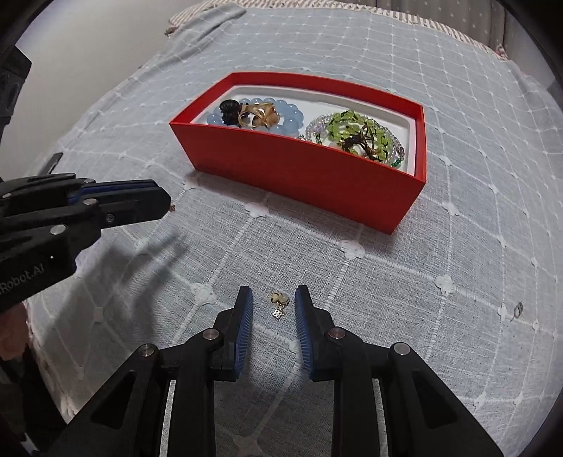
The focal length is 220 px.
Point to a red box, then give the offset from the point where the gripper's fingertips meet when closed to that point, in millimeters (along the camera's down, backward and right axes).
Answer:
(303, 176), offset (-75, -2, 16)

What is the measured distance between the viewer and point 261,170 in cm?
14.6

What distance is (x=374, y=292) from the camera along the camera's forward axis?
0.12 metres

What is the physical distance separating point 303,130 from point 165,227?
129 millimetres

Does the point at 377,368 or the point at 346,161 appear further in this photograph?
the point at 346,161

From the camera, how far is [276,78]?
0.16 meters

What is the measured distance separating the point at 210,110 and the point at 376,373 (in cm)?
21.3

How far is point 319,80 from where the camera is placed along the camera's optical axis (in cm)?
14.5

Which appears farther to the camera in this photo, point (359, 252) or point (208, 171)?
point (208, 171)

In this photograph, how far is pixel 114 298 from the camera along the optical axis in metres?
0.13

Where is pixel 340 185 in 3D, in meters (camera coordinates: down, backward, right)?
(-0.031, -0.121, 0.038)

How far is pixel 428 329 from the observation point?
10.0 centimetres

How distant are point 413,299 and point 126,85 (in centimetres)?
76.8

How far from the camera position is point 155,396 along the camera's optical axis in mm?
47

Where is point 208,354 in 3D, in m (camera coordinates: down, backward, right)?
(0.042, -0.066, -0.024)

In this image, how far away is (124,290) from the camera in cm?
13.4

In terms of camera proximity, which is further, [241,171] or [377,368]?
[241,171]

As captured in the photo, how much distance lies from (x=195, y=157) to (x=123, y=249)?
10.1 centimetres
